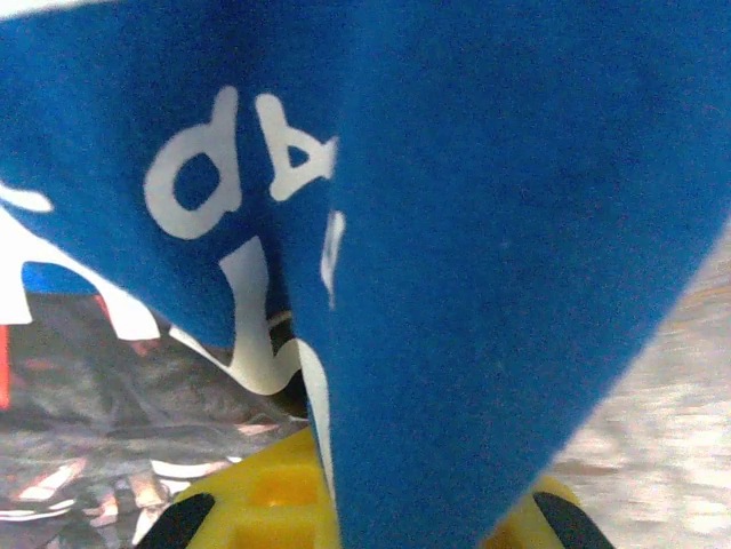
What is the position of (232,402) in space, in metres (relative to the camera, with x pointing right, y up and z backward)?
(-0.032, -0.030, -0.104)

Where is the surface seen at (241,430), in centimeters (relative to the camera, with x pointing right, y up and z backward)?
(-3.0, -3.8, -10.8)

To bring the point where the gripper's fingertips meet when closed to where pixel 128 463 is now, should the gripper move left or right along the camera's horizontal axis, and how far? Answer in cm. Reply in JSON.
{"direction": "left", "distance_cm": 6.2}

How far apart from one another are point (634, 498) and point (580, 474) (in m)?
0.02

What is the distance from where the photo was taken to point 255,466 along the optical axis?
7.2cm

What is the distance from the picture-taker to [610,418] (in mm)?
113

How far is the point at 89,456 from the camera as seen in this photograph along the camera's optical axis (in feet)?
0.37

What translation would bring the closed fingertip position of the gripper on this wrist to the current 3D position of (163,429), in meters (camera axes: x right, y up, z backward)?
(-0.051, -0.002, -0.015)

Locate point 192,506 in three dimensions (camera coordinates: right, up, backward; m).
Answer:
(-0.024, -0.032, -0.061)

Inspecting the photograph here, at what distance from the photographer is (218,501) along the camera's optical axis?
2.46 inches

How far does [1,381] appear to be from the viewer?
0.329 ft

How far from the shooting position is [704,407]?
0.11 m

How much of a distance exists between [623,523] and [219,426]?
0.12 meters

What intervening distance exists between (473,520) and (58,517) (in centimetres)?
12.1

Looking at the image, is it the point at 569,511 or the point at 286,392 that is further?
the point at 286,392

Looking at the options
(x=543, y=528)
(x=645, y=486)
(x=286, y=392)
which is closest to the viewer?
(x=543, y=528)

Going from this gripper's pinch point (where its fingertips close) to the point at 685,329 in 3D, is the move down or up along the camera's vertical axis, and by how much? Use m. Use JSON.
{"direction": "up", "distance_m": 0.023}

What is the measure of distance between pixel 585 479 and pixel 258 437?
8.9cm

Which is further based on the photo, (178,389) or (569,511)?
(178,389)

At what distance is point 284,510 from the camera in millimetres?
60

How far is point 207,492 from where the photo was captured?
6.5 centimetres

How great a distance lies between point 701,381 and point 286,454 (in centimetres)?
10.2

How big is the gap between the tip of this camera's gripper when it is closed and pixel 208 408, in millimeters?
41

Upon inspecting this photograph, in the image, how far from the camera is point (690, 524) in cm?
12.7

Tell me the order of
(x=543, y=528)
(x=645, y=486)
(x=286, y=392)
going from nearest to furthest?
(x=543, y=528)
(x=286, y=392)
(x=645, y=486)

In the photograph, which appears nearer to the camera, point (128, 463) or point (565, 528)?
point (565, 528)
